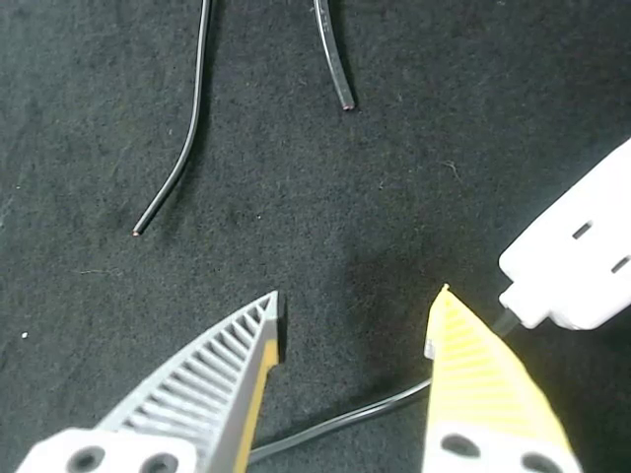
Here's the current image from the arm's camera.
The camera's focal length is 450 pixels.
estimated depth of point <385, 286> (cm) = 15.0
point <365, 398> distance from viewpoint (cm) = 14.7
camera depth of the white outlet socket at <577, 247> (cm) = 11.9
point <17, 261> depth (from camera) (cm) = 19.2
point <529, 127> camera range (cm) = 14.4
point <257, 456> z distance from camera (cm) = 15.3
